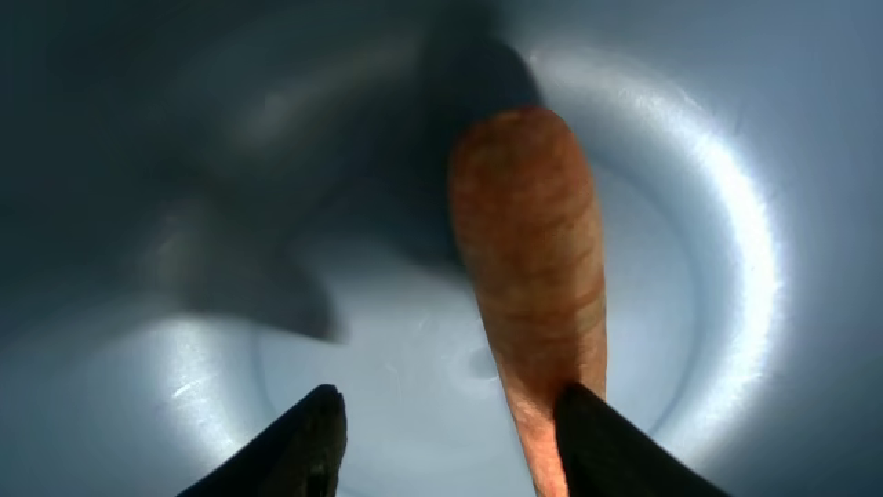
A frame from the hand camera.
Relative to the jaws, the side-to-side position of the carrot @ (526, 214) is 0.6 in right.
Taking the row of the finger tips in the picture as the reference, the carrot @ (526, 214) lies above it.
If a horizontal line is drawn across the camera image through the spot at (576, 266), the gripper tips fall below it.
